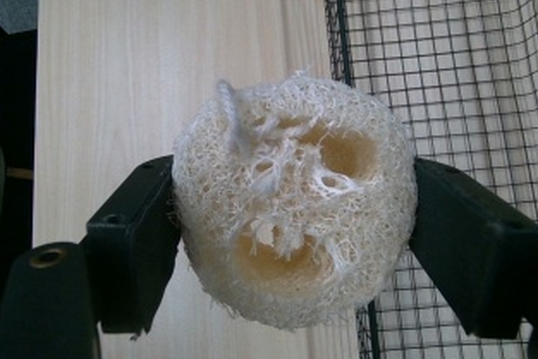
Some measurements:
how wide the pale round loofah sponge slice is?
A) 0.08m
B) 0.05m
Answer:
B)
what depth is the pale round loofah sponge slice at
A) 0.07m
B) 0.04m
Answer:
A)
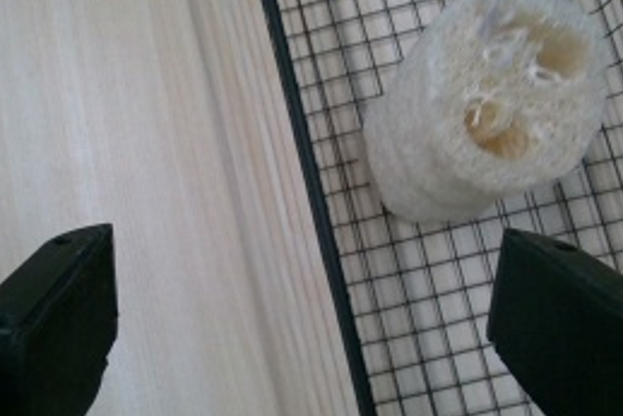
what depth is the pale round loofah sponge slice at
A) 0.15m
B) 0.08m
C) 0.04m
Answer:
A)
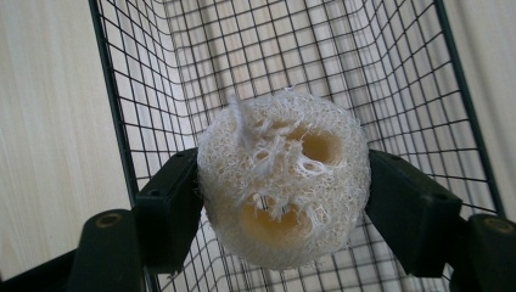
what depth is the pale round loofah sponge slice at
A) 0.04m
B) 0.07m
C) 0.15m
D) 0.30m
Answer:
B)
